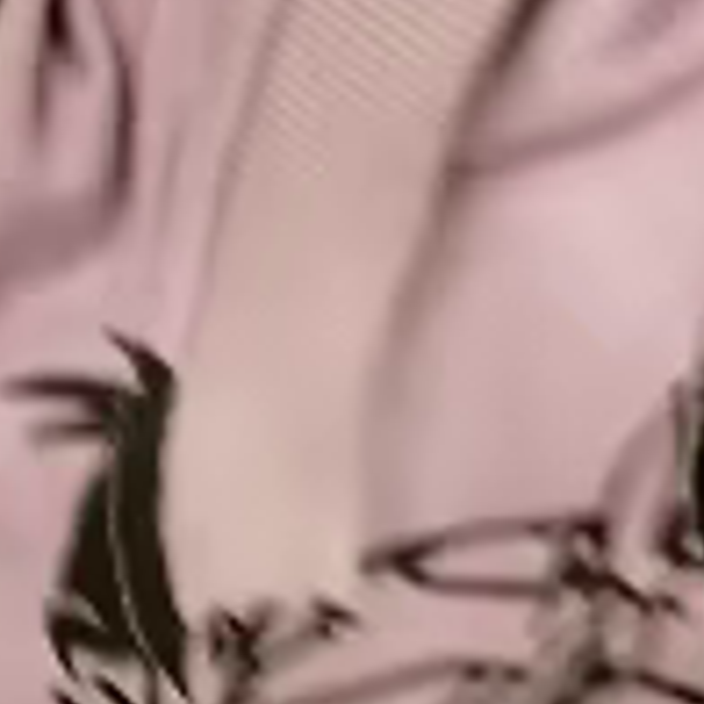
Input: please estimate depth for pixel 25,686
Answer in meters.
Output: 0.243
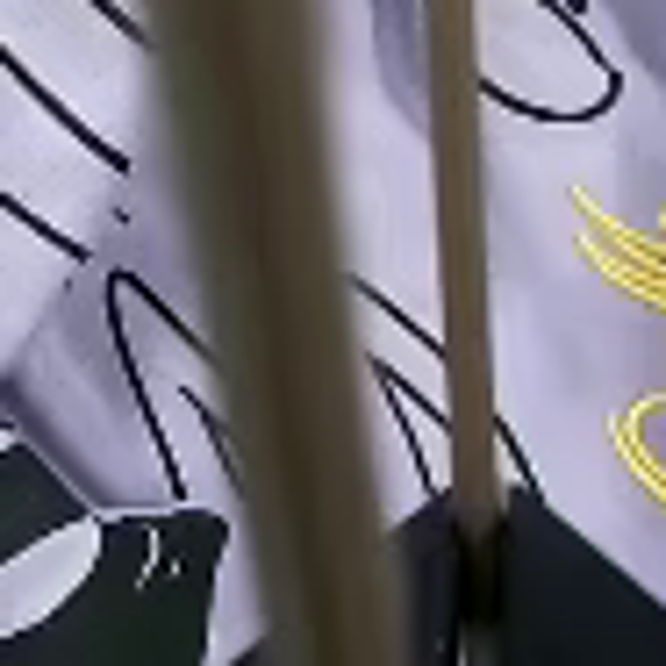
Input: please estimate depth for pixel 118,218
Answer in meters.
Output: 0.277
